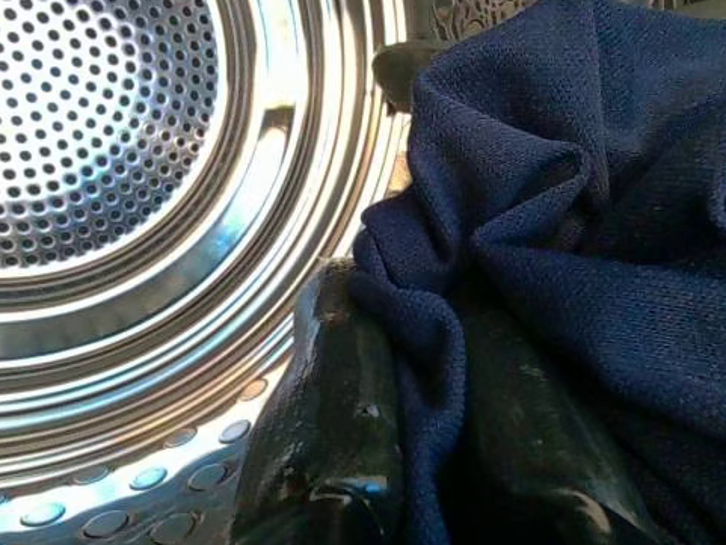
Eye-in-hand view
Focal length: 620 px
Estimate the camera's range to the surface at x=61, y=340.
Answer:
Roughly 45.6 cm from the viewpoint.
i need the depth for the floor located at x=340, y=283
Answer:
This photo doesn't show any floor.
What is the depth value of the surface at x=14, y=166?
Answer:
Roughly 44.1 cm.
